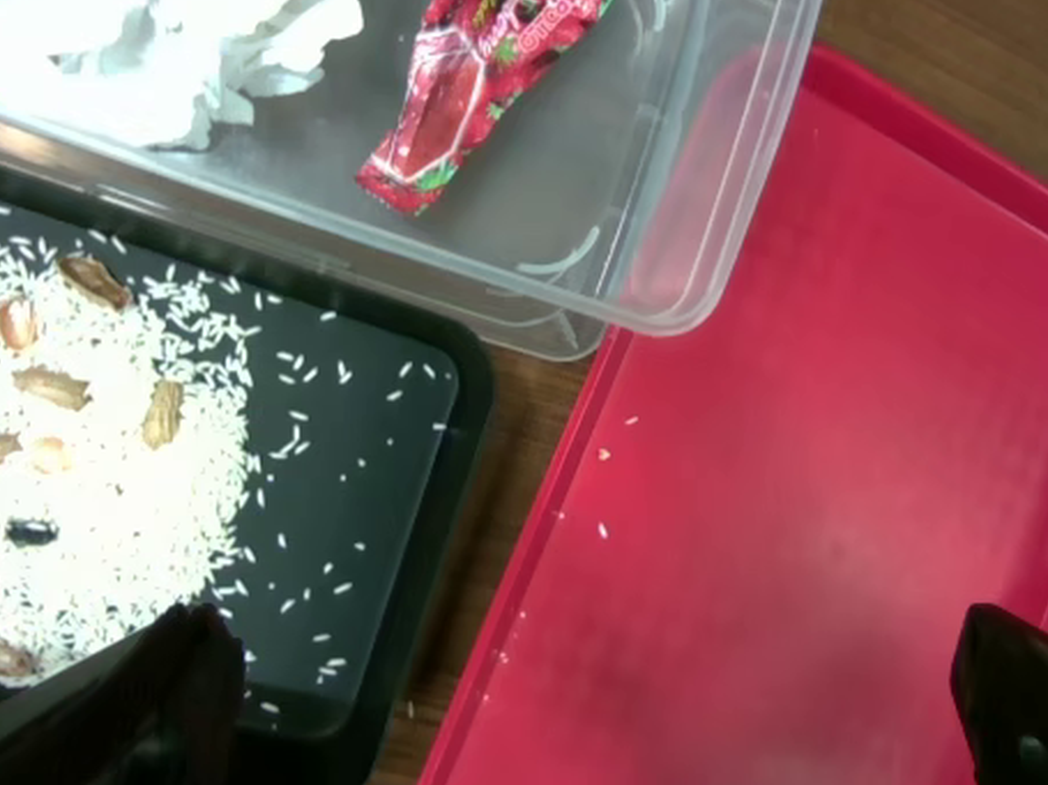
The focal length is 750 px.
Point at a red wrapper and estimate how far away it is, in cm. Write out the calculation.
Pixel: (512, 12)
Edge pixels: (424, 19), (513, 100)
Apparent span = sqrt((513 - 424)^2 + (100 - 19)^2) = 120 px
Real span: about 4.3 cm
Depth = focal length * real span / apparent span = 750 * 4.3 / 120 = 26.9 cm
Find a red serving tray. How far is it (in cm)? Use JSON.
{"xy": [851, 466], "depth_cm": 35.5}
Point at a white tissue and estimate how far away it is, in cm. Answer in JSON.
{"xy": [127, 51], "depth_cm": 25.2}
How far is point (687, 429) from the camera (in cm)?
33.2
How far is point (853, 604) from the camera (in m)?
0.358
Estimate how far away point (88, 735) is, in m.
0.069
